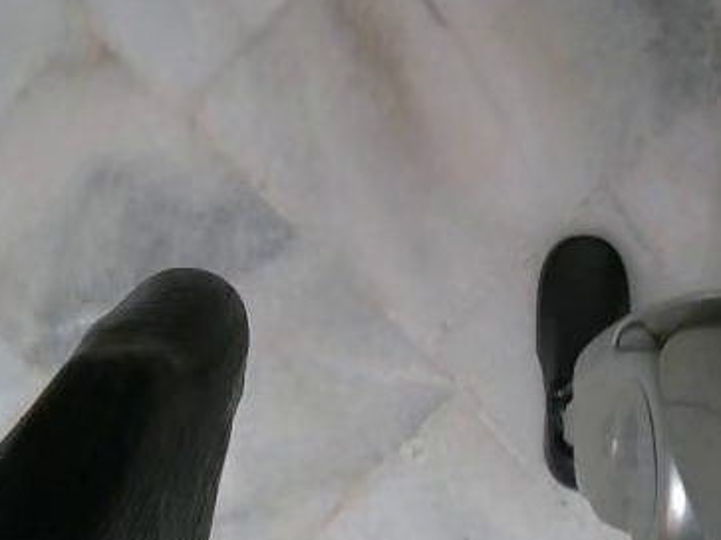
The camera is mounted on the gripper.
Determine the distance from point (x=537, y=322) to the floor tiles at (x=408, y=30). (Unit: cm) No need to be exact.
I get 23cm.
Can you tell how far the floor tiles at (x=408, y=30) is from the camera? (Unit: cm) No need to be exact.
It's about 58cm away.
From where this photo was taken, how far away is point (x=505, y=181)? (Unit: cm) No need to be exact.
Approximately 57cm.
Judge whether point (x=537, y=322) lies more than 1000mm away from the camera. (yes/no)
No.
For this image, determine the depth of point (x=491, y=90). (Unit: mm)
Maybe 571mm.
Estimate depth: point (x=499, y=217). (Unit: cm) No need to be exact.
Around 58cm.
